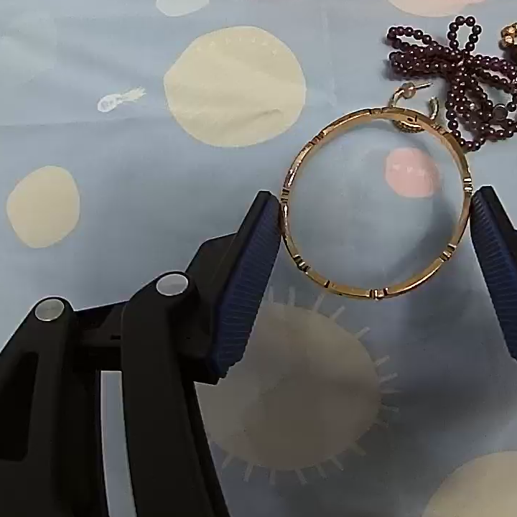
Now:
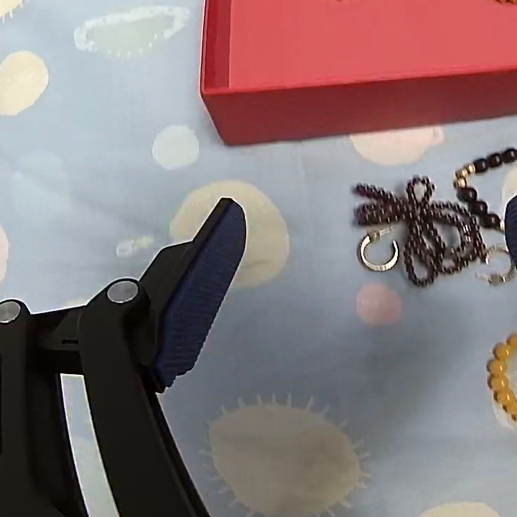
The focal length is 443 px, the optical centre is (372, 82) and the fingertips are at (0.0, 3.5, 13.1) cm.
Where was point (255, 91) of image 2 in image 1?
out of view
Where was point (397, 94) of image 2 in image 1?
out of view
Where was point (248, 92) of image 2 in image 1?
out of view
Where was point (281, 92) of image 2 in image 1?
out of view
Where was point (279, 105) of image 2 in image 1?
out of view
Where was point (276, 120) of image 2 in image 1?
out of view
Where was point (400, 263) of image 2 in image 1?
[439, 123]
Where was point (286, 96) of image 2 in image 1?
out of view
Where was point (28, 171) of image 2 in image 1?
[16, 33]
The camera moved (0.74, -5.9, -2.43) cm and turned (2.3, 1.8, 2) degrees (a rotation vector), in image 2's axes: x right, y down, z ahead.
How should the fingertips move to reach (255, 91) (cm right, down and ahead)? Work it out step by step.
Match in image 1: out of view, so can't triangulate
Depth ~ 16.3 cm
Right of the camera = (x - centre x) * depth / focal length = (255 - 372) * 16.3 / 443 = -4.3 cm
Down from the camera = (y - centre y) * depth / focal length = (91 - 82) * 16.3 / 443 = 0.3 cm
Offset = (right, down, depth) - fingertips = (-4.3, 0.3, 16.3) - (0.0, 3.5, 13.1) = (-4.3, -3.2, 3.2) cm
Would the fingertips close on that exact spot? no
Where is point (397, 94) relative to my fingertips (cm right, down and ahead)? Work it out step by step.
Match in image 1: out of view, so can't triangulate
Depth ~ 18.2 cm
Right of the camera = (x - centre x) * depth / focal length = (397 - 372) * 18.2 / 443 = 1.0 cm
Down from the camera = (y - centre y) * depth / focal length = (94 - 82) * 18.2 / 443 = 0.5 cm
Offset = (right, down, depth) - fingertips = (1.0, 0.5, 18.2) - (0.0, 3.5, 13.1) = (1.0, -3.0, 5.1) cm
Would the fingertips close on that exact spot? no
